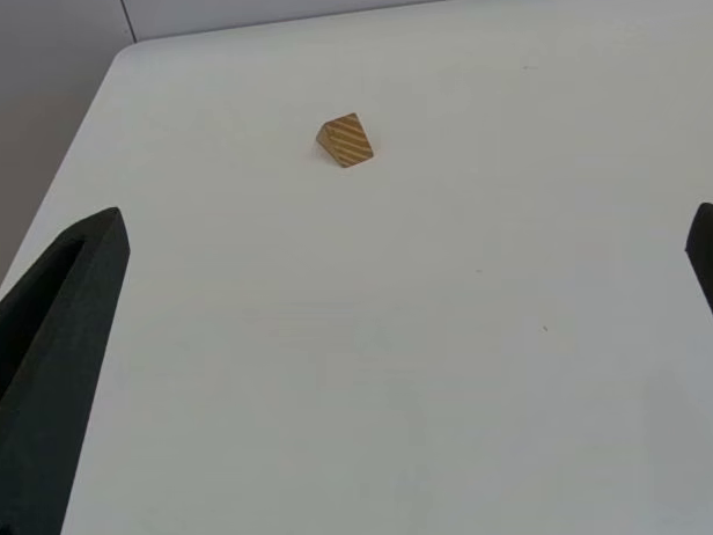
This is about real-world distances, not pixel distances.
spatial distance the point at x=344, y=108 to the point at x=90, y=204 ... 20.0 centimeters
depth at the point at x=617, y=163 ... 48.3 centimeters
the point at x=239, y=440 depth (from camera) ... 35.7 centimeters
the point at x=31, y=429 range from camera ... 8.3 centimeters
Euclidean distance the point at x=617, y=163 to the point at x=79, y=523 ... 37.6 centimeters
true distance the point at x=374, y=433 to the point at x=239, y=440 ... 6.5 centimeters
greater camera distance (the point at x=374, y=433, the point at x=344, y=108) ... the point at x=344, y=108
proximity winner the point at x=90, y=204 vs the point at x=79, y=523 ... the point at x=79, y=523
